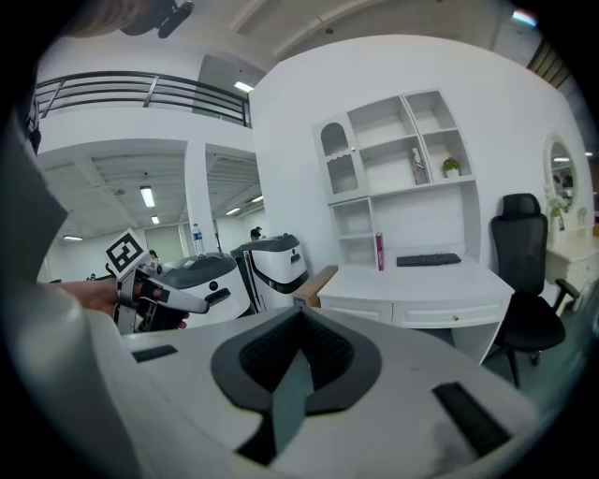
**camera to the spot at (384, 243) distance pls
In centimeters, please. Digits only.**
111.1

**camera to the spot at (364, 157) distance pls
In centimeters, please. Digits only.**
96.8

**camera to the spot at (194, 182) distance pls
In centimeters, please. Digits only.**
131.1

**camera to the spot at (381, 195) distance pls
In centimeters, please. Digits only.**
87.2

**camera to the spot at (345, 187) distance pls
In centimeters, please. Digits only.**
96.7

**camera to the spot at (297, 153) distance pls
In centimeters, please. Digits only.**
151.2

